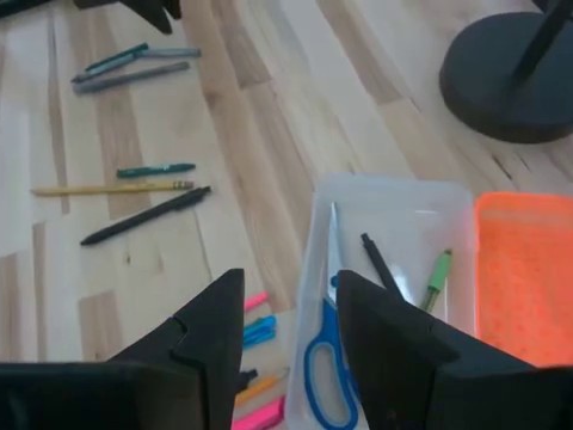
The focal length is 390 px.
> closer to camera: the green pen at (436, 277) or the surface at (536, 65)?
Of the green pen at (436, 277) and the surface at (536, 65), nearest the camera position is the green pen at (436, 277).
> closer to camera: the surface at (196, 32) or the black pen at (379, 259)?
Of the surface at (196, 32) and the black pen at (379, 259), nearest the camera position is the black pen at (379, 259).
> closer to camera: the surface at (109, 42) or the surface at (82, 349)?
Of the surface at (109, 42) and the surface at (82, 349), nearest the camera position is the surface at (82, 349).
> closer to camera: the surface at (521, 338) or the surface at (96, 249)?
Of the surface at (521, 338) and the surface at (96, 249), nearest the camera position is the surface at (521, 338).
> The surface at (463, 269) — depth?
The range from the camera to the surface at (463, 269) is 32.9 centimetres.
